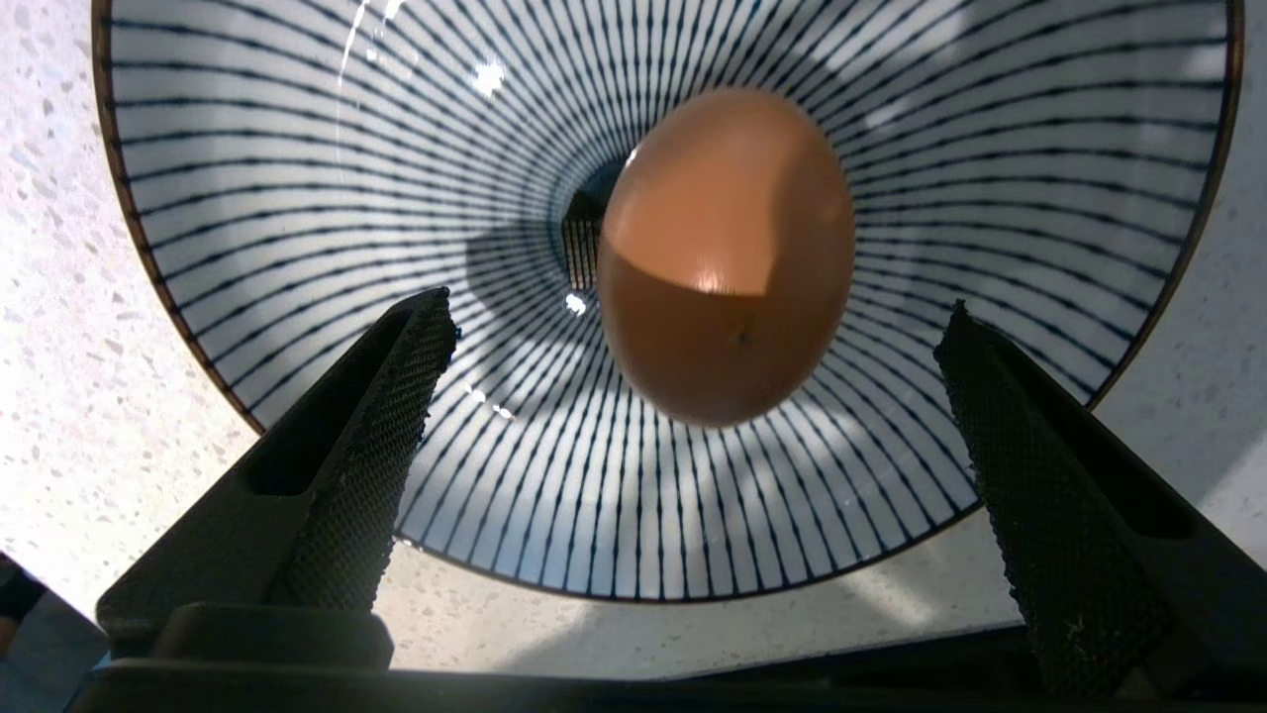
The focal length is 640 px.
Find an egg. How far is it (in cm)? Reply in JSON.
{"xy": [727, 256], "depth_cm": 9.1}
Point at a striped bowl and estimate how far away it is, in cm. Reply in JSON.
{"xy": [297, 129], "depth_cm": 11.6}
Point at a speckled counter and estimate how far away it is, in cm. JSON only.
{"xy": [60, 417], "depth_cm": 17.3}
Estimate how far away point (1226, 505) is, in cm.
17.4
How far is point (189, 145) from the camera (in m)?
0.108
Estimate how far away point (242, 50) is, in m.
0.106
